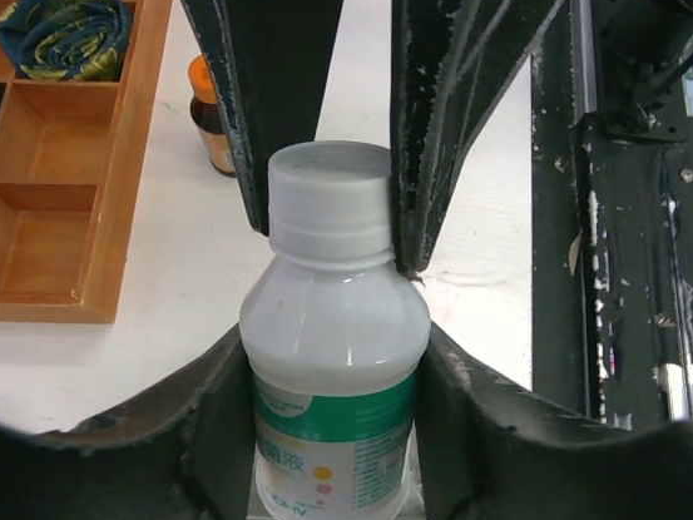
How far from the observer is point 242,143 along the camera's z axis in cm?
10.8

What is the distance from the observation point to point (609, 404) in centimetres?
33.3

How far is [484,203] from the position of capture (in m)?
0.39

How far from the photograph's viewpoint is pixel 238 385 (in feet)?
0.34

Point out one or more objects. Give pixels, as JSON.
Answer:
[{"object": "brown bottle", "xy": [211, 114]}]

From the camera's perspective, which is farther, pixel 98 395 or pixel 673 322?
pixel 673 322

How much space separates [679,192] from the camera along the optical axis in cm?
38.8

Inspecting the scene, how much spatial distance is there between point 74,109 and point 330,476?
389mm

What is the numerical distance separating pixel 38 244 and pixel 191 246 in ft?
0.38

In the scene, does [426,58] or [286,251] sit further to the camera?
[286,251]

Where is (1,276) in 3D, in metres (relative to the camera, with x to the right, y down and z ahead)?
(-0.252, 0.012, 0.352)

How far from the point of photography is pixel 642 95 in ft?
1.36

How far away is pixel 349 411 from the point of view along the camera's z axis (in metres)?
0.10

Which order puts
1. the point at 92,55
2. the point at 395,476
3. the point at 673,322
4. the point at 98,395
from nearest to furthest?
the point at 395,476 < the point at 98,395 < the point at 673,322 < the point at 92,55

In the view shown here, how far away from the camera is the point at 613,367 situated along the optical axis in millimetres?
342

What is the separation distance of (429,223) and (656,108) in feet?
1.36

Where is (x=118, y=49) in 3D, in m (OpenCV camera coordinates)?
(-0.172, -0.159, 0.365)

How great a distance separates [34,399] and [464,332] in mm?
300
